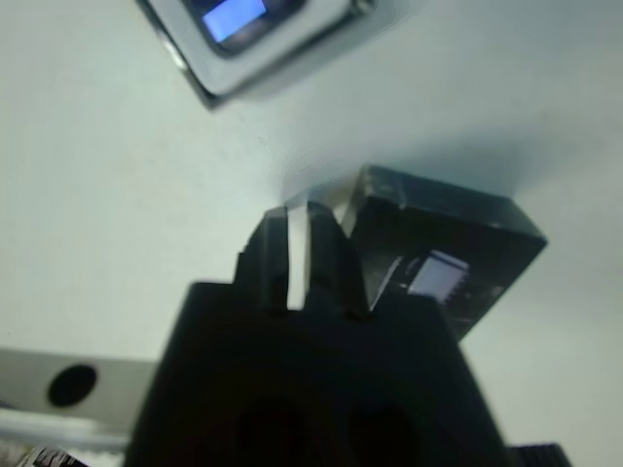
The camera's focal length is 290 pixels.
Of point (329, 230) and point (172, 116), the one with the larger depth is point (172, 116).
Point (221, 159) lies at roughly 0.114 meters from the camera.
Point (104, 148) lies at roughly 0.121 meters from the camera.
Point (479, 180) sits 0.099 meters from the camera.
